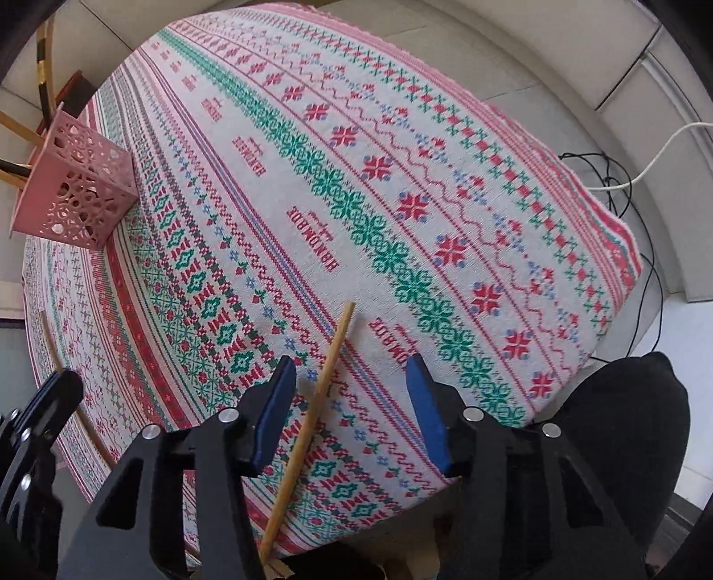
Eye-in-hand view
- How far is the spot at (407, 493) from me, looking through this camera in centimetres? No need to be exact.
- 12 cm.
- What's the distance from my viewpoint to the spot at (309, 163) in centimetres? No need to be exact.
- It's roughly 14 cm from the lens.
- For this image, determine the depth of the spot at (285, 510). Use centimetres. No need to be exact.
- The camera is 12 cm from the spot at (285, 510).
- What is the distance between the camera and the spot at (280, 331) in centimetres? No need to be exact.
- 13 cm.
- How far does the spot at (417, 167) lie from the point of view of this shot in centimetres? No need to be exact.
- Estimated at 13 cm.
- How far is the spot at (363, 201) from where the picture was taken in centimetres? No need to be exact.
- Estimated at 13 cm.
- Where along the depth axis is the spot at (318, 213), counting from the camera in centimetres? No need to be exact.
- Roughly 13 cm from the viewpoint.
